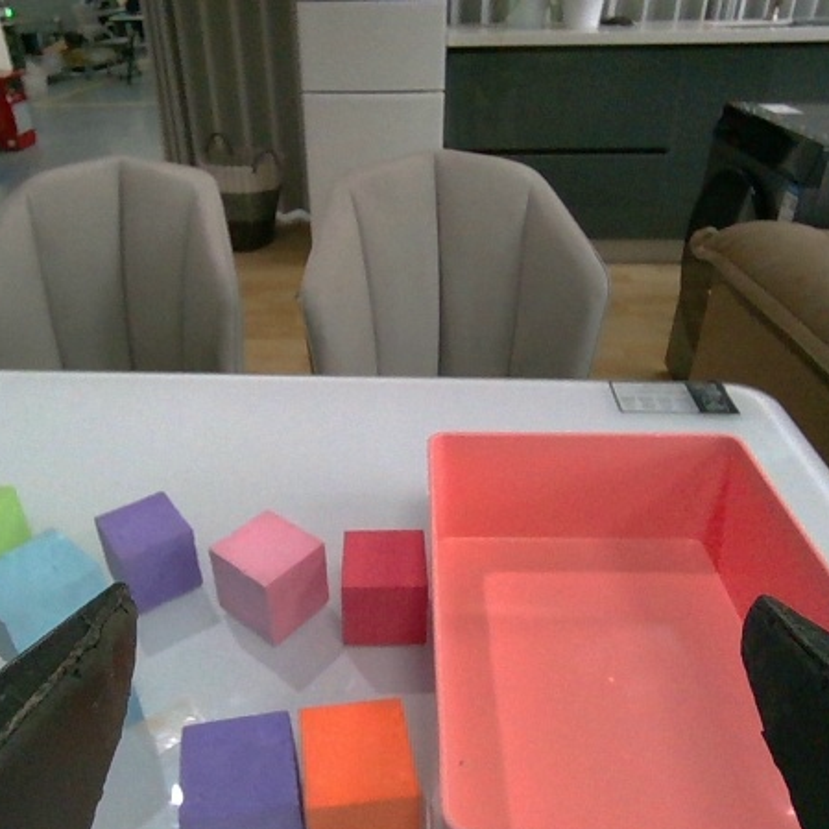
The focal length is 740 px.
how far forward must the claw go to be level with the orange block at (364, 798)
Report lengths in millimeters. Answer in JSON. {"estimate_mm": 163}
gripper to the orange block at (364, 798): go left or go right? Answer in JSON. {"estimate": "left"}
